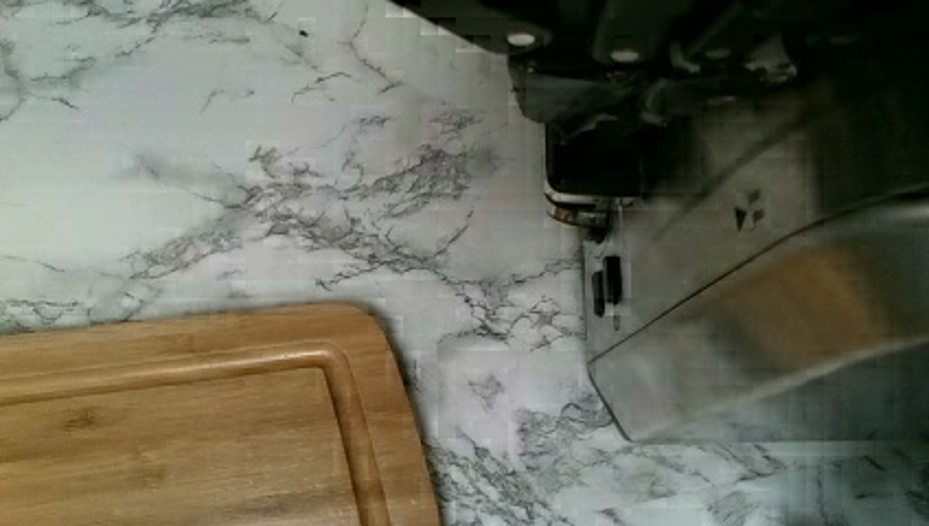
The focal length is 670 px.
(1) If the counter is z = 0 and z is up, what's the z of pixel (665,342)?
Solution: about 3.6 inches
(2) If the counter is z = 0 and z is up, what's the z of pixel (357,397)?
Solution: about 0.6 inches
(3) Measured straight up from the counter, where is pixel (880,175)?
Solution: about 6.5 inches
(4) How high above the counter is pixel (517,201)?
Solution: about 0.0 inches
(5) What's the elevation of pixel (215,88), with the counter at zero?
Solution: about 0.0 inches
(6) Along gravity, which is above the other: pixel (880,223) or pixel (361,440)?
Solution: pixel (880,223)
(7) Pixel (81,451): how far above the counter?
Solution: about 0.7 inches
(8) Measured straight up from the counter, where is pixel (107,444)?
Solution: about 0.7 inches
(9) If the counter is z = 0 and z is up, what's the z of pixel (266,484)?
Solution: about 0.7 inches
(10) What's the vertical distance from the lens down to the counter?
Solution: about 10.4 inches
